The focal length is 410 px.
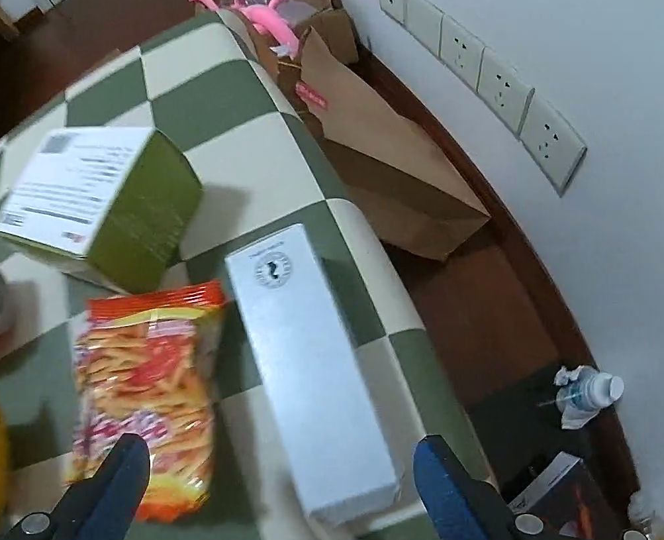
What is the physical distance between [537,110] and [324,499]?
46.7 centimetres

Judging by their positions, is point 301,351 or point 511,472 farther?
point 511,472

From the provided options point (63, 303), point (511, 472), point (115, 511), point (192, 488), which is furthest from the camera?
point (511, 472)

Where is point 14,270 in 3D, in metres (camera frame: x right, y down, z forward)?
(-0.222, -0.009, 0.227)

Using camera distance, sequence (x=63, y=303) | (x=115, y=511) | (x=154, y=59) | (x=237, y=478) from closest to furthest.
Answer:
(x=115, y=511), (x=237, y=478), (x=63, y=303), (x=154, y=59)

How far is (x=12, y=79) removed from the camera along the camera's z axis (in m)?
1.261

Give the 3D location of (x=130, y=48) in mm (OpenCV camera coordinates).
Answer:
(-631, -771, 1108)

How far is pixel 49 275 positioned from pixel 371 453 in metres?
0.224

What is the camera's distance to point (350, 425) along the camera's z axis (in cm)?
12.9

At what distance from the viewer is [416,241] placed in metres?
0.593

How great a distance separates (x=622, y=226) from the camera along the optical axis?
1.197ft

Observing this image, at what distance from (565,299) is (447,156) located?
1.049 ft

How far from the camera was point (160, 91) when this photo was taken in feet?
0.889

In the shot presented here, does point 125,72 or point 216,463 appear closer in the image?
point 216,463

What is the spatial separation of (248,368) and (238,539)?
0.078m

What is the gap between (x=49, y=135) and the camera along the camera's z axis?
0.603ft

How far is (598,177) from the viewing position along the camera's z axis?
0.373 m

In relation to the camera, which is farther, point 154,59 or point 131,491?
point 154,59

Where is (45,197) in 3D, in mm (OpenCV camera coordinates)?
(-136, -41, 162)

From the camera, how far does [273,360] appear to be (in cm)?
14.2

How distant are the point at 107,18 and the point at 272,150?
1698 mm

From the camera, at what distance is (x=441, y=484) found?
0.265 ft

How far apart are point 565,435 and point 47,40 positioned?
2.292 m
